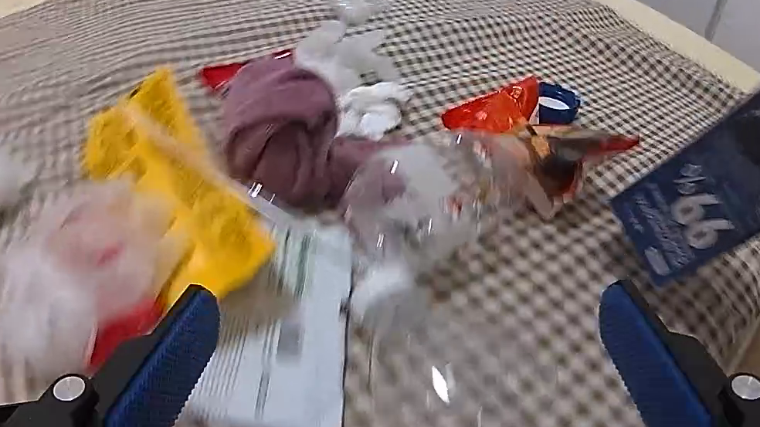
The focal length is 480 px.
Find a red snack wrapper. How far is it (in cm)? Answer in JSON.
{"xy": [497, 112], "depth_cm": 34.6}
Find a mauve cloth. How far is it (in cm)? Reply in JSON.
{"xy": [279, 108], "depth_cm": 25.7}
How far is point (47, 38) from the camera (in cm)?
44.3
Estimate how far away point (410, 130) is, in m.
0.365
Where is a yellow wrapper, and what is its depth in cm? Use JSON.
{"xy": [145, 140], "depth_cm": 25.4}
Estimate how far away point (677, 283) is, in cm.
26.3
